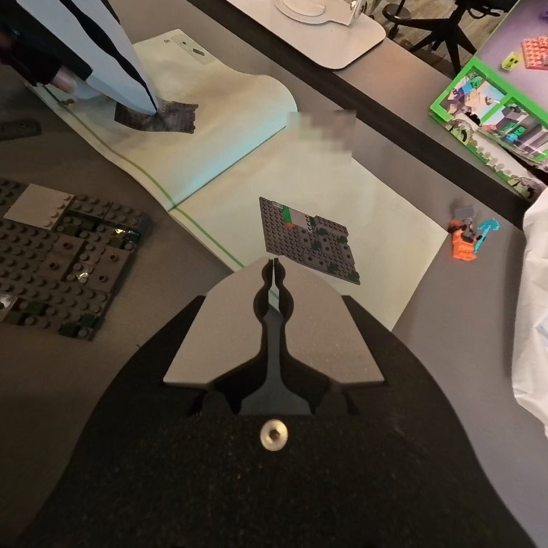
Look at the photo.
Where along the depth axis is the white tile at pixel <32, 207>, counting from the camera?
about 16.8 cm
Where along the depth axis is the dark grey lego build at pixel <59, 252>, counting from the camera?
about 16.0 cm
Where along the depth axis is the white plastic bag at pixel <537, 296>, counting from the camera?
about 18.2 cm
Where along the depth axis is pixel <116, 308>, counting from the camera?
about 15.9 cm
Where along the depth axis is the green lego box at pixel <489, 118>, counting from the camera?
about 25.6 cm
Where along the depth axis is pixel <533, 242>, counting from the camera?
about 21.3 cm
